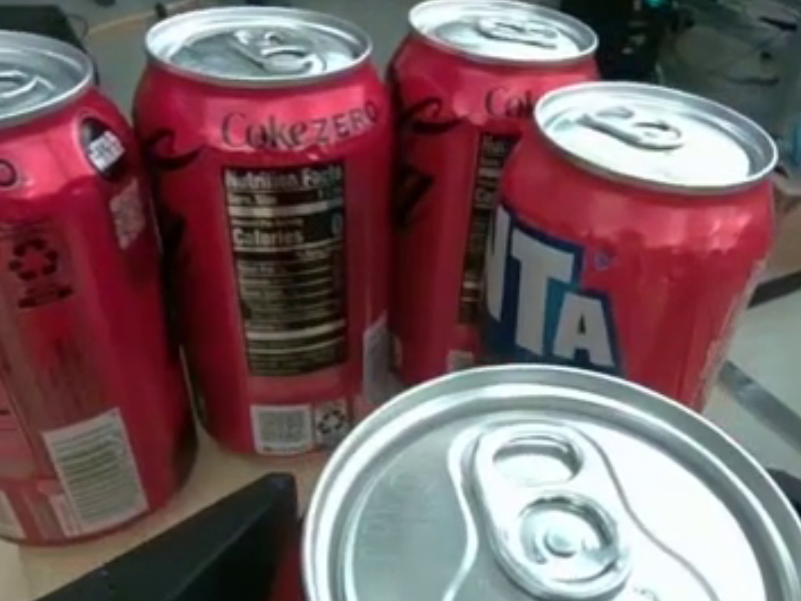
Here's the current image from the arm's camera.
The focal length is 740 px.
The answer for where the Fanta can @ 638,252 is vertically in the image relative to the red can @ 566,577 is up.
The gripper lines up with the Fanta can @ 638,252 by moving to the right.
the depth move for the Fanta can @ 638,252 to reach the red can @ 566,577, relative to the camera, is closer
